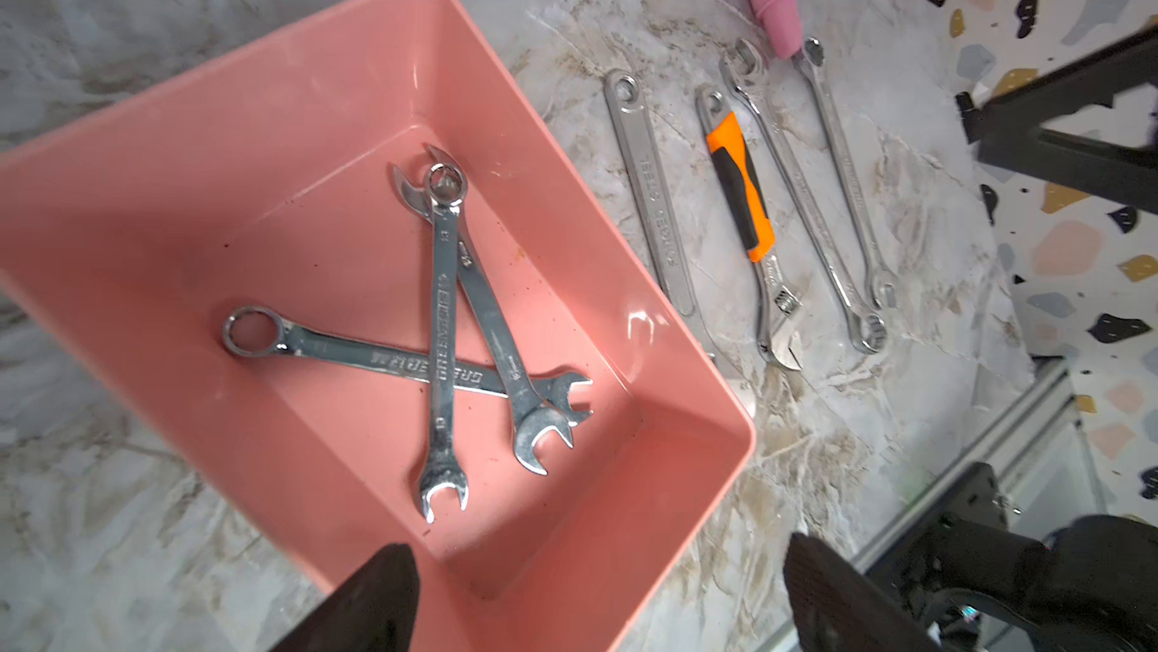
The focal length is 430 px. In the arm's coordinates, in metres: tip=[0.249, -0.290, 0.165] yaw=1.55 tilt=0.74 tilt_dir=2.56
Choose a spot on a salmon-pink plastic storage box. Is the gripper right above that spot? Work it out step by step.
Salmon-pink plastic storage box: pixel (209, 199)
Where the gripper would land: (484, 458)
Error right in the image ≈ -0.112 m
Error up in the image ≈ 0.103 m
Image right, in the arm's axes = (cos(yaw), sin(yaw)) = (cos(1.55), sin(1.55)) = (0.021, 1.000)
Image up, in the arm's axes = (-sin(yaw), cos(yaw)) = (-1.000, 0.021)
Move = error right * image right + error up * image up = -0.112 * (0.021, 1.000) + 0.103 * (-1.000, 0.021) = (-0.105, -0.110) m
Target = tip + move = (0.249, -0.290) + (-0.105, -0.110) = (0.144, -0.400) m
Distance to move = sqrt((-0.105)^2 + (-0.110)^2) = 0.152 m
Lined up (within 0.02 m)? 0.152 >= 0.02, so no
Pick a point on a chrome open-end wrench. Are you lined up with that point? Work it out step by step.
Chrome open-end wrench: pixel (882, 283)
Where the gripper would land: (484, 458)
Error right in the image ≈ 0.348 m
Error up in the image ≈ 0.117 m
Image right, in the arm's axes = (cos(yaw), sin(yaw)) = (cos(1.55), sin(1.55)) = (0.021, 1.000)
Image up, in the arm's axes = (-sin(yaw), cos(yaw)) = (-1.000, 0.021)
Move = error right * image right + error up * image up = 0.348 * (0.021, 1.000) + 0.117 * (-1.000, 0.021) = (-0.110, 0.350) m
Target = tip + move = (0.249, -0.290) + (-0.110, 0.350) = (0.139, 0.060) m
Distance to move = sqrt((-0.110)^2 + 0.350^2) = 0.367 m
Lined up (within 0.02 m)? 0.367 >= 0.02, so no
